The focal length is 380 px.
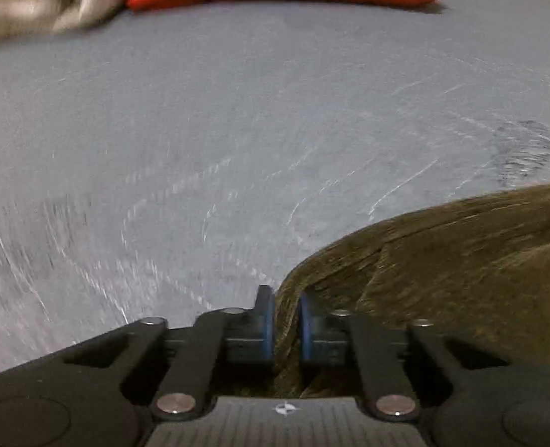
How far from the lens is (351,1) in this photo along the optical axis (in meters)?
0.594

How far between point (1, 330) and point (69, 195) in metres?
0.121

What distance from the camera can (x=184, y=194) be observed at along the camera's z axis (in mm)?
264

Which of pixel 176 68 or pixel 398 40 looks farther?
pixel 398 40

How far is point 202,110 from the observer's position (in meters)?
0.338

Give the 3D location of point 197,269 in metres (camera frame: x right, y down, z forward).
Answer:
(-0.047, 0.028, 0.222)

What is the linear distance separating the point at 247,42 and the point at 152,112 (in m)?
0.188

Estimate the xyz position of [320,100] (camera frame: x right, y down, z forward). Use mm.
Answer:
(43, -120, 349)

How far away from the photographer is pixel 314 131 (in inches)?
12.36

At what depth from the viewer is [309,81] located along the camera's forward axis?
1.232 feet

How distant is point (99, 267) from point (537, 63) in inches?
25.64

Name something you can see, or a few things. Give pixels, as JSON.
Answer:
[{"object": "pants", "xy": [524, 270]}]

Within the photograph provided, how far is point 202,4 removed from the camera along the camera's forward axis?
0.584 m

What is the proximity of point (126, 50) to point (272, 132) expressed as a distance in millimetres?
296

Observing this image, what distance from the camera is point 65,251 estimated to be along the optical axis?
0.752 ft

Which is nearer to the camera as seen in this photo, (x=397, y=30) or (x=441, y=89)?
(x=441, y=89)

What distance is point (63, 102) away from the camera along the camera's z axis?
0.365 meters

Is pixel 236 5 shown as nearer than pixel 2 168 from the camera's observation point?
No
